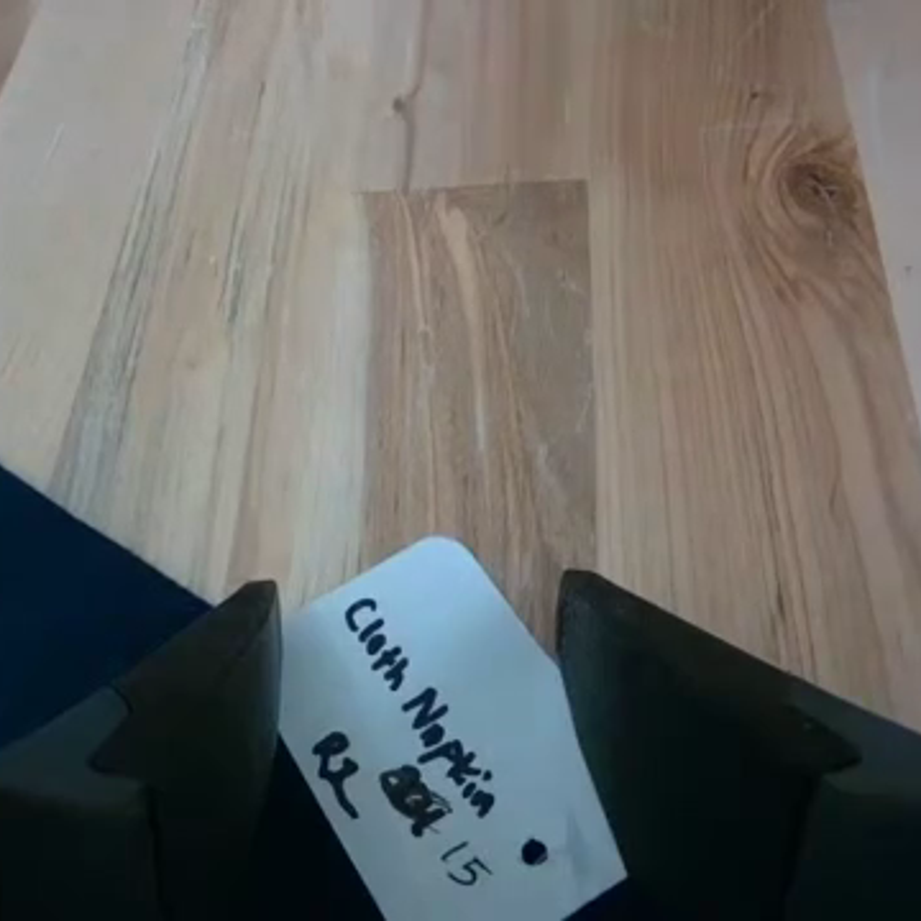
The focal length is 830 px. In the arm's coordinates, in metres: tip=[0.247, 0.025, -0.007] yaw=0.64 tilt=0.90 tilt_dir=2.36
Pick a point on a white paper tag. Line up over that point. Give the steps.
White paper tag: pixel (456, 730)
Going straight down, the gripper lands at: (417, 621)
Gap right in the picture ≈ 0.005 m
Gap up in the picture ≈ -0.015 m
Picture right, in the arm's axes = (cos(yaw), sin(yaw)) = (cos(0.64), sin(0.64)) = (0.802, 0.597)
Picture up, in the arm's axes = (-sin(yaw), cos(yaw)) = (-0.597, 0.802)
Move = gap right · picture right + gap up · picture up = 0.005 · (0.802, 0.597) + (-0.015) · (-0.597, 0.802) = (0.013, -0.009) m
Target = tip + move = (0.247, 0.025) + (0.013, -0.009) = (0.260, 0.016) m
Distance to move = √(0.013² + (-0.009)²) = 0.016 m
Lined up before the move (within 0.02 m)? 0.016 < 0.02, so yes
